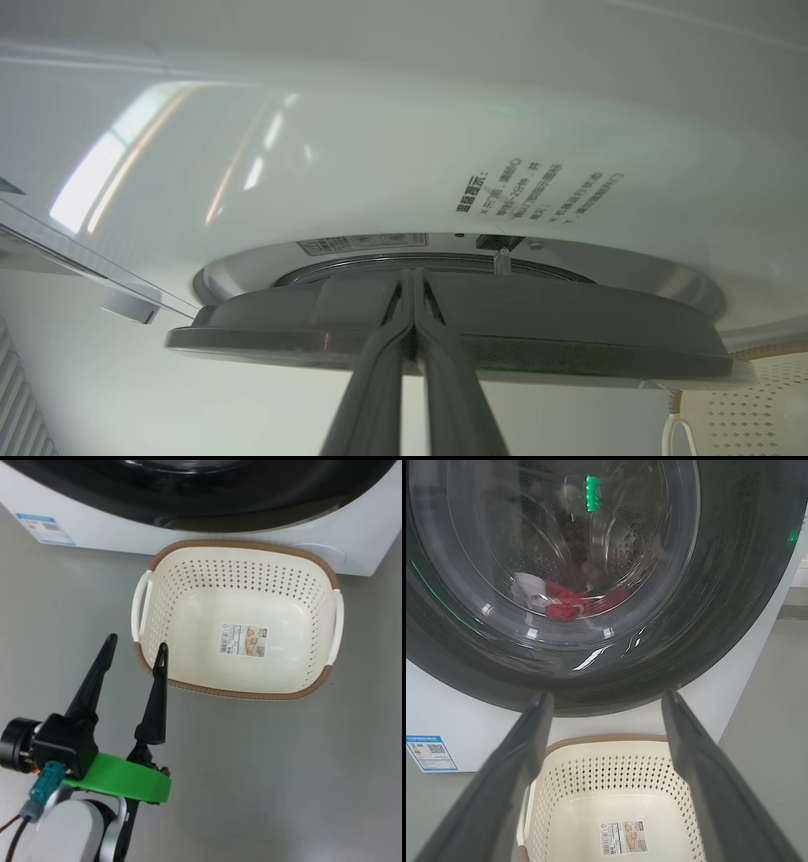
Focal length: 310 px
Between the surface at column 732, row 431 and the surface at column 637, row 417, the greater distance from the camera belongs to the surface at column 637, row 417.
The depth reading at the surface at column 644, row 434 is 607 mm.
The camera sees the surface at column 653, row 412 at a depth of 600 mm.
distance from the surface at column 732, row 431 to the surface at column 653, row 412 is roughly 341 mm
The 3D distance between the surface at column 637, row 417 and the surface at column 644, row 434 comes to 36 mm.
